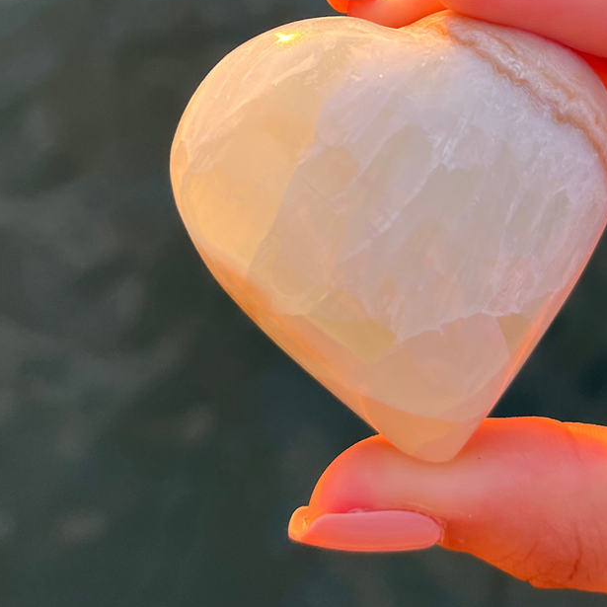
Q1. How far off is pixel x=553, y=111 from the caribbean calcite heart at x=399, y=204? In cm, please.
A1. 2.4 centimetres

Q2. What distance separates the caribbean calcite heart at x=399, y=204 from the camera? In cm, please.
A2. 16.6 centimetres

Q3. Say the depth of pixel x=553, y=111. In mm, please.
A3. 175 millimetres

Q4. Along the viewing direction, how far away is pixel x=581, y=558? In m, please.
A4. 0.178 metres

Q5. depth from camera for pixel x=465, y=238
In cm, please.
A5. 16.7 centimetres

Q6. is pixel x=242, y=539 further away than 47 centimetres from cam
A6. no

